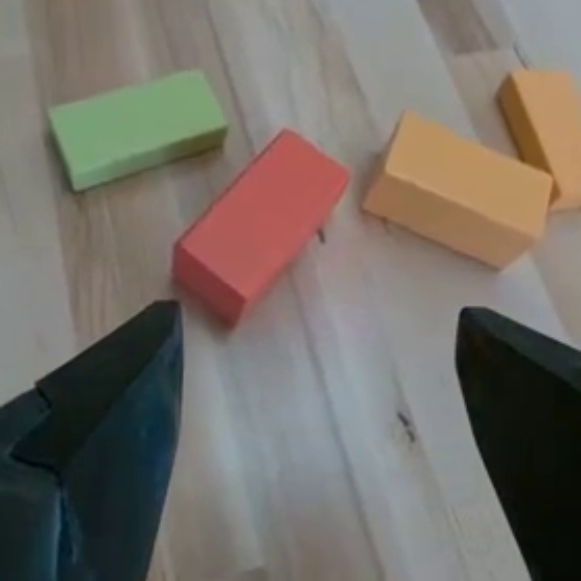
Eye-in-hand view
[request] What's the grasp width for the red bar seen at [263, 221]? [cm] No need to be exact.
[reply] 3 centimeters
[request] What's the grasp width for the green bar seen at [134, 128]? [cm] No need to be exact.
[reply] 3 centimeters
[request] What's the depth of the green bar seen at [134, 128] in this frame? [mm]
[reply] 246 millimeters
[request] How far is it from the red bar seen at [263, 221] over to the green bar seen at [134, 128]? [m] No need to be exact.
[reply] 0.06 meters
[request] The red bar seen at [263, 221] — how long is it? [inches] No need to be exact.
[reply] 3 inches
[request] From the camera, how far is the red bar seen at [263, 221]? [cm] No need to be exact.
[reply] 22 centimeters
